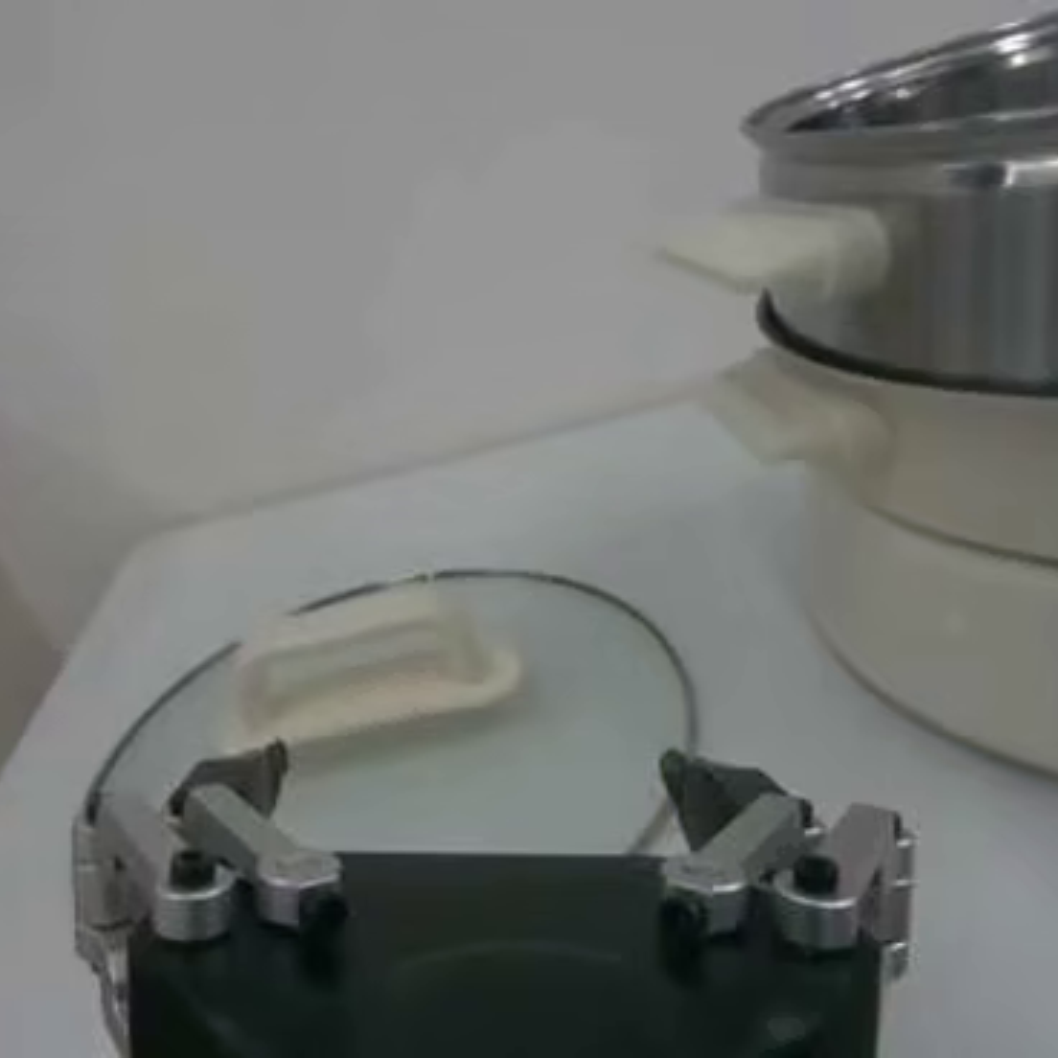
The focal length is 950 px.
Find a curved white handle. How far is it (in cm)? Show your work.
Position in the image: (369, 662)
Edges: (240, 688), (482, 639)
Size in pixels = √((482 - 240)² + (688 - 639)²) = 247 px
Physical size ≈ 10.7 cm
Distance from the camera = focal length · physical size / size in pixels = 950 · 10.7 / 247 = 41.2 cm
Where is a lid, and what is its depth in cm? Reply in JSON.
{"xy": [472, 697], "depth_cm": 40.3}
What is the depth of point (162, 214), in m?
0.658
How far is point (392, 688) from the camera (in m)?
0.413
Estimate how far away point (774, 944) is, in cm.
14.0
